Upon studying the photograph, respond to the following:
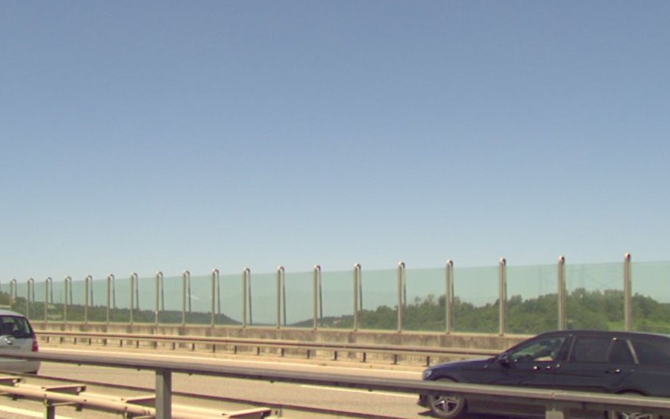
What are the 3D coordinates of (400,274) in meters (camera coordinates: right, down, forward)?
(2.33, 2.32, 28.01)

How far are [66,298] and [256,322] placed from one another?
46.9ft

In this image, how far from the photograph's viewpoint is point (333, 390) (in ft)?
57.1

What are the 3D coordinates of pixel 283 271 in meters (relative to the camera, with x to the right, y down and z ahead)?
(-2.13, 2.48, 31.40)

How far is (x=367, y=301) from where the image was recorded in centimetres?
2901

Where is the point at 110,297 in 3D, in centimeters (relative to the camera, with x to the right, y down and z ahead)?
(-1151, 437, 3865)

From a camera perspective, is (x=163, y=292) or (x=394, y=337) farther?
(x=163, y=292)

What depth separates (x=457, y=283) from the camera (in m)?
26.5

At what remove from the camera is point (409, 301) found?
1091 inches

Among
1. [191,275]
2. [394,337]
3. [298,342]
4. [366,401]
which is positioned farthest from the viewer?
[191,275]

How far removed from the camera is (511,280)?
2532cm

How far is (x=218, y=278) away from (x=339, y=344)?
24.5ft

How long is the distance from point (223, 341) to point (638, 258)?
53.7 feet

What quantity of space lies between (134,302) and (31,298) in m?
10.1

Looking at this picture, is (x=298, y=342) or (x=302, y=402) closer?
(x=302, y=402)

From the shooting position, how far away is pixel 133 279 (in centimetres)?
3740

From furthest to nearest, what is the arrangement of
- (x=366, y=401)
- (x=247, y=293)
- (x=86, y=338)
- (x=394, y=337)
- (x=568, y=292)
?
(x=247, y=293) → (x=394, y=337) → (x=568, y=292) → (x=366, y=401) → (x=86, y=338)

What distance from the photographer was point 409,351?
2596 centimetres

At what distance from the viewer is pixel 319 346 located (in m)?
28.2

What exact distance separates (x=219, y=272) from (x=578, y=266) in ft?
53.2

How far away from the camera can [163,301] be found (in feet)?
118

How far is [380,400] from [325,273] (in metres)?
15.4

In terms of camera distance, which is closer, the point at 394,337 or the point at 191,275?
the point at 394,337
